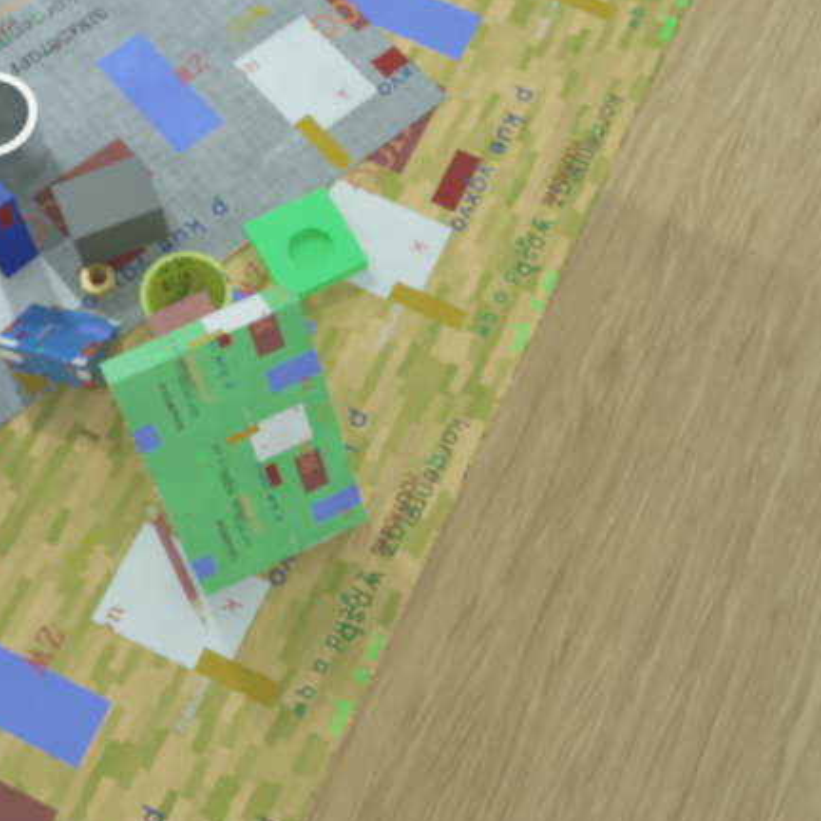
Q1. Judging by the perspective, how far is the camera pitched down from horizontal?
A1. about 70 degrees

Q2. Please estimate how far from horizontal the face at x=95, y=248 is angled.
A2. about 90 degrees

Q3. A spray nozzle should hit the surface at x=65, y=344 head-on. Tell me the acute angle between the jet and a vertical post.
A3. about 42 degrees

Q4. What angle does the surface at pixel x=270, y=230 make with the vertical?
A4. about 90 degrees

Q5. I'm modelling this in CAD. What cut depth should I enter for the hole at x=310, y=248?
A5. about 9 mm

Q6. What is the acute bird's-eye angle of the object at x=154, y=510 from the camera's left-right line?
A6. about 63 degrees

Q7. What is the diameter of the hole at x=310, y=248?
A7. about 39 mm

